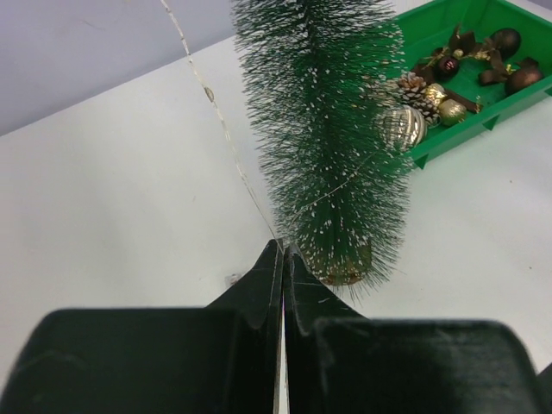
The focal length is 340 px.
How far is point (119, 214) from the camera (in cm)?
46.1
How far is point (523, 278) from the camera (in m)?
0.366
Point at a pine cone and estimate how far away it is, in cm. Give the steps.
Location: (412, 85)
Opposite edges: (401, 91), (425, 81)
Apparent size = √((425 - 401)² + (91 - 81)²) = 26 px
Physical size ≈ 4.0 cm
Depth = focal length · physical size / apparent size = 340 · 4.0 / 26 = 52.3 cm
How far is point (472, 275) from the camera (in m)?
0.373
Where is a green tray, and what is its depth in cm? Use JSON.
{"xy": [428, 25], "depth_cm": 58.3}
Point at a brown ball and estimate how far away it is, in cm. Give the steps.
Location: (506, 39)
Opposite edges: (501, 29), (515, 53)
Apparent size = √((515 - 501)² + (53 - 29)²) = 28 px
Physical size ≈ 4.3 cm
Depth = focal length · physical size / apparent size = 340 · 4.3 / 28 = 52.2 cm
